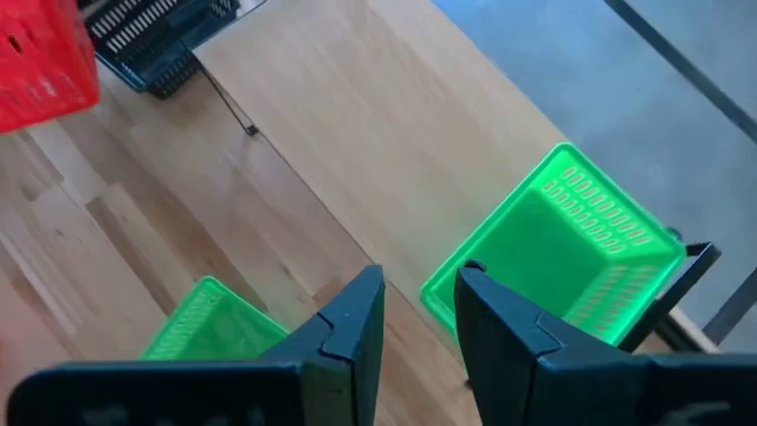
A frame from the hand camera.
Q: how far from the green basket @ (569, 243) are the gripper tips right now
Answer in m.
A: 0.243 meters
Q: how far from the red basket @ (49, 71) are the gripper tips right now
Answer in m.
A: 0.184 meters
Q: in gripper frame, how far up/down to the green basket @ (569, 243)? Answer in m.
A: 0.074 meters down
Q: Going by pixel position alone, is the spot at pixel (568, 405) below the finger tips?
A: yes
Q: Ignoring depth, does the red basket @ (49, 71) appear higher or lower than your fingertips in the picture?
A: higher
